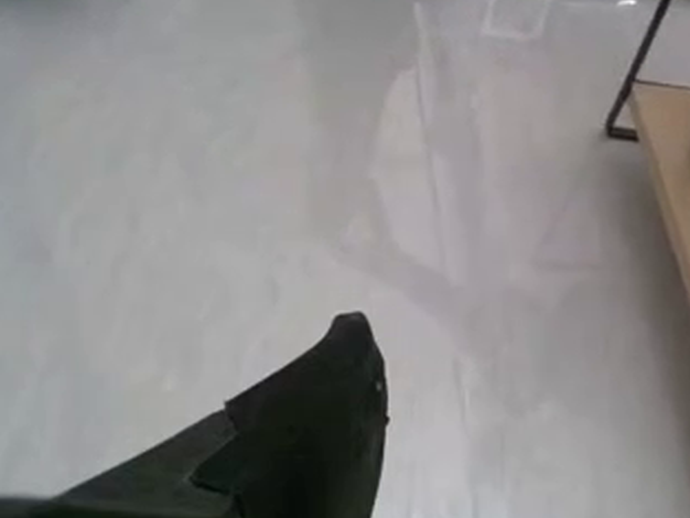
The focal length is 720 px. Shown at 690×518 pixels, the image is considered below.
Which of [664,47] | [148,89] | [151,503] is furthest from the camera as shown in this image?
[664,47]

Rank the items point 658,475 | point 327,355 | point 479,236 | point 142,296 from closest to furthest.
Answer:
point 327,355, point 658,475, point 142,296, point 479,236

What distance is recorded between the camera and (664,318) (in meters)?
0.397

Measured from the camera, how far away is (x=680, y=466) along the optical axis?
1.125 ft

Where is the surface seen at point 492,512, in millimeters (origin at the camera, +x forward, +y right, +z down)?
(327, 68, 117)

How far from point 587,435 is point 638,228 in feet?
0.508

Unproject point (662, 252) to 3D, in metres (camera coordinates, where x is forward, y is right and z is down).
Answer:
(0.427, 0.202, -0.004)

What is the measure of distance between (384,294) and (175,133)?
0.530 feet

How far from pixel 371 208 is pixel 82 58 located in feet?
0.668

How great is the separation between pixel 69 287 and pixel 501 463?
224mm

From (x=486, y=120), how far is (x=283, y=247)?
0.576ft

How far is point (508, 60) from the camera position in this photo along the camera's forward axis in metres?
0.528

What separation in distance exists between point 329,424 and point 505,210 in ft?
1.228

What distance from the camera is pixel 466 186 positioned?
0.447 m

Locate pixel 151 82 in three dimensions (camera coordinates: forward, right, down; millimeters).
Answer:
(472, -116, -110)

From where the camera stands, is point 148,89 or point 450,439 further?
point 148,89

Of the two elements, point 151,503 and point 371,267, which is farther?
point 371,267

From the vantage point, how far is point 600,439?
1.149 feet

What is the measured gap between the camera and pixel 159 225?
40.7cm

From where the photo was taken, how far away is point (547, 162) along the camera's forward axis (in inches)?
18.37

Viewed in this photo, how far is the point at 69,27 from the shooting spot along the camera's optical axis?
0.495 m

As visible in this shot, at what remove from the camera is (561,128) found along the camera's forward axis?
48.8 cm

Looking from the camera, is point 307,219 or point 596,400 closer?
point 596,400
